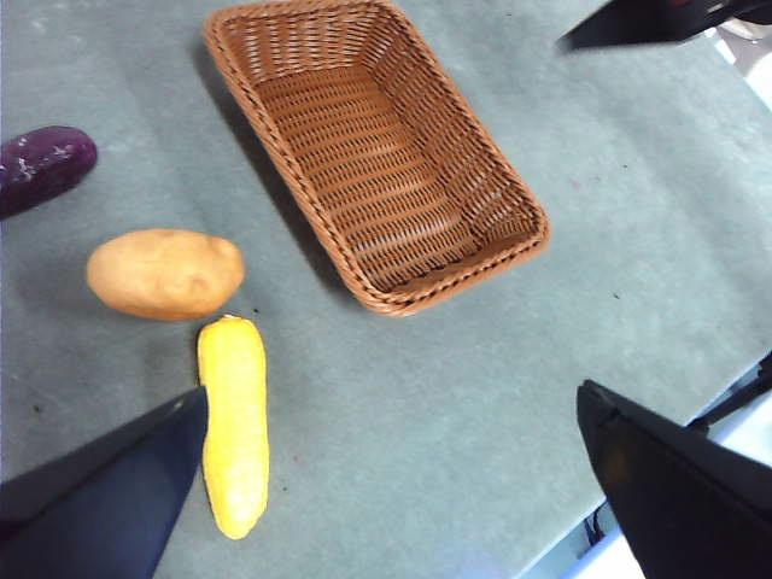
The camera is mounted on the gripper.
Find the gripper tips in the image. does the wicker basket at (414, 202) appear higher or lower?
Higher.
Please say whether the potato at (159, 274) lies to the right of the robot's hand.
No.
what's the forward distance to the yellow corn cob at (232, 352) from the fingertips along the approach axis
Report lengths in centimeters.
19.8 centimeters.
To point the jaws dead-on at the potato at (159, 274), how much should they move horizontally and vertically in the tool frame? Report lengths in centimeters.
Left by 14.6 centimeters / down by 3.8 centimeters.
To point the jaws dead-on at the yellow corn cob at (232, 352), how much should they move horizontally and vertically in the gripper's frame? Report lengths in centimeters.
Left by 10.3 centimeters / down by 8.7 centimeters.
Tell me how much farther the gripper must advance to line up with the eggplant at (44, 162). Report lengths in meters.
0.264 meters.
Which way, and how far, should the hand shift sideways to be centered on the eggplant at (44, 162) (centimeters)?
Left by 23.7 centimeters.
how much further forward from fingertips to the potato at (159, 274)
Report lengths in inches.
8.2 inches.
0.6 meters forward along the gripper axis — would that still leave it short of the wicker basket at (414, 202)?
No.
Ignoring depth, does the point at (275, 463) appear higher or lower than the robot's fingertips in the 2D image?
Lower.
